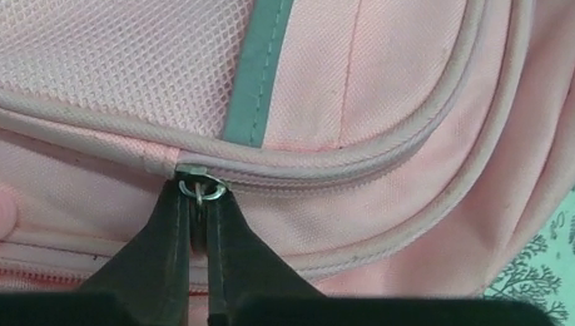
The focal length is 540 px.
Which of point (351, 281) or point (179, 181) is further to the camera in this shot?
point (351, 281)

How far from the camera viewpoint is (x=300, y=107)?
0.132 m

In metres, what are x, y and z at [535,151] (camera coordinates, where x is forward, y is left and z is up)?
(0.178, -0.076, 0.004)

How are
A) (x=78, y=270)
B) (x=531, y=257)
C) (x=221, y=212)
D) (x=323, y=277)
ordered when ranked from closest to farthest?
(x=221, y=212)
(x=78, y=270)
(x=323, y=277)
(x=531, y=257)

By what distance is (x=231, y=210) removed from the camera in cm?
12.0

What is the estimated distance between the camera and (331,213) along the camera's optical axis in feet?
0.508

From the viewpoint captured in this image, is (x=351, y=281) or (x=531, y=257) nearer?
(x=351, y=281)

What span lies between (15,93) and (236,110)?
2.06 inches

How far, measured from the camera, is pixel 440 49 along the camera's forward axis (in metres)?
0.150

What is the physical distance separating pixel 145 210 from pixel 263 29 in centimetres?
5.6

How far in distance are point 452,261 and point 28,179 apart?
0.128 meters

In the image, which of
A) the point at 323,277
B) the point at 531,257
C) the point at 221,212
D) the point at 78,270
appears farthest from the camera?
the point at 531,257

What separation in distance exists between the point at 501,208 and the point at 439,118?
1.86 inches

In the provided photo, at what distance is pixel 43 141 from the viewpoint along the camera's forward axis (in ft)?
0.431

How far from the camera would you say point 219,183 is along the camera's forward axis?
13.1 centimetres

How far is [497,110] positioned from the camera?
0.584 feet

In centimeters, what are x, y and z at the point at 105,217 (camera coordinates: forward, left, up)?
(14.0, 4.9, -1.5)

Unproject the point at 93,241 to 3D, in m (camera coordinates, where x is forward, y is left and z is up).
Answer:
(0.139, 0.052, -0.021)

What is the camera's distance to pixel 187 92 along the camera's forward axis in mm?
126

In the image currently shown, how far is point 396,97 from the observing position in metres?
0.143

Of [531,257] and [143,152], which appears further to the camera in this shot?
[531,257]

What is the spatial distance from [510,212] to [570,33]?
64 millimetres
